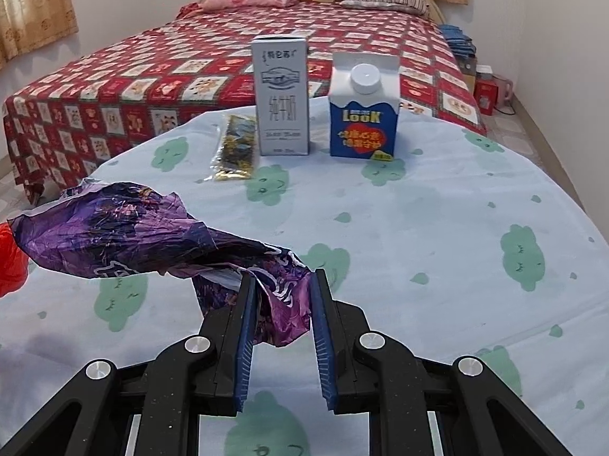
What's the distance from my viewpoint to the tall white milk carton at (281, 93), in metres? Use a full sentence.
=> The tall white milk carton at (281, 93) is at a depth of 0.323 metres.
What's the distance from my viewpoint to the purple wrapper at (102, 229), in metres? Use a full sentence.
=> The purple wrapper at (102, 229) is at a depth of 0.125 metres.
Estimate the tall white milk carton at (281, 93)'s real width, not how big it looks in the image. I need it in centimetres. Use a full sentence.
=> In reality, the tall white milk carton at (281, 93) is 5.5 centimetres wide.
